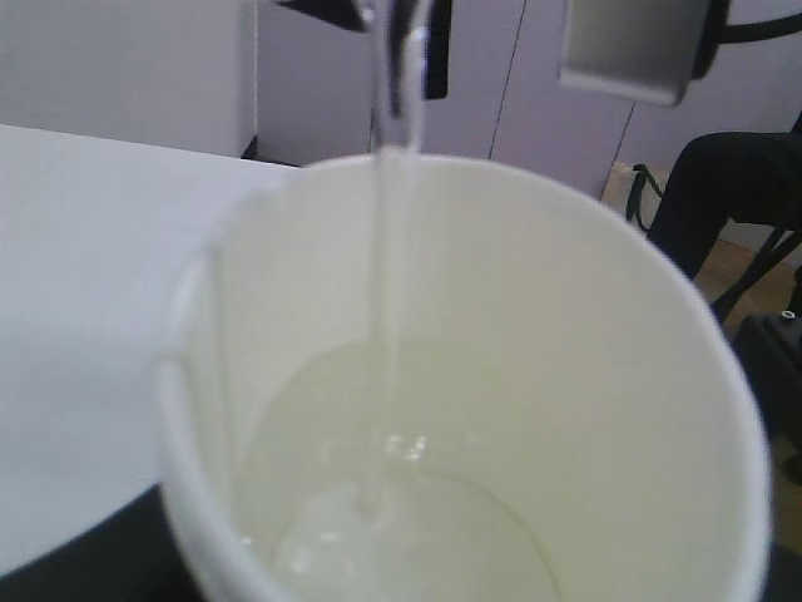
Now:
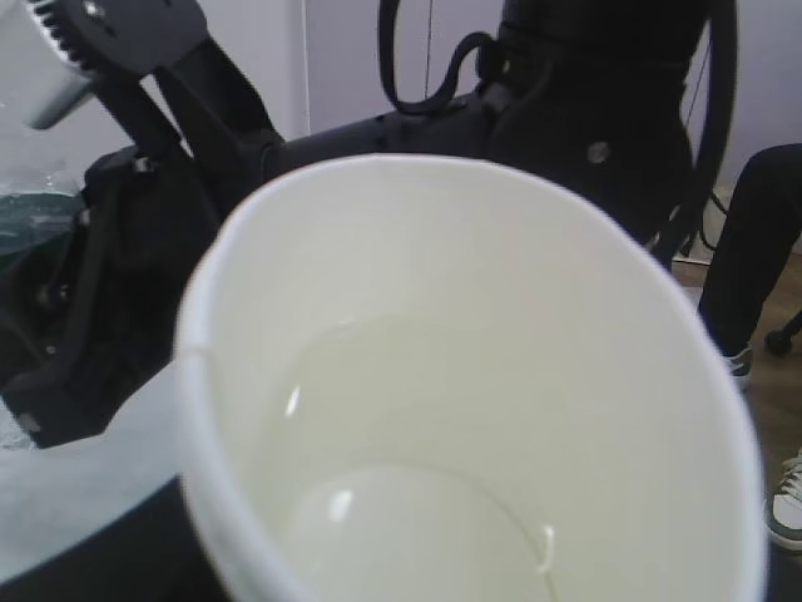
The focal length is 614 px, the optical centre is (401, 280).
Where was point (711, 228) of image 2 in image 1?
[647, 210]
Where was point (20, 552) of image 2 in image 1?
out of view
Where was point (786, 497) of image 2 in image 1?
hidden
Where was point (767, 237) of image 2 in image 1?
[697, 222]
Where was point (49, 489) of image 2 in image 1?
out of view
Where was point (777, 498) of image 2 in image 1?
hidden
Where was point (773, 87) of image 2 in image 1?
[716, 76]
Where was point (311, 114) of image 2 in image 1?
[259, 65]
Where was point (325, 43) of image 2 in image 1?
out of view
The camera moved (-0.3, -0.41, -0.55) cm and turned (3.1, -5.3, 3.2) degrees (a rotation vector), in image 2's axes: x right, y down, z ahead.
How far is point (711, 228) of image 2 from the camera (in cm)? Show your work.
Same point in image 1: (647, 210)
Lens distortion: small
Without the rotation = (647, 210) rotated by (-3.1, 5.3, -3.2) degrees = (710, 226)
Disparity in y = 226 − 228 = -2 px, too small to triangulate
Estimated depth ≈ 196.0 cm
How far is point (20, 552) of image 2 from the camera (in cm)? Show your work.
Same point in image 1: out of view, so can't triangulate
Estimated depth ≈ 21.5 cm
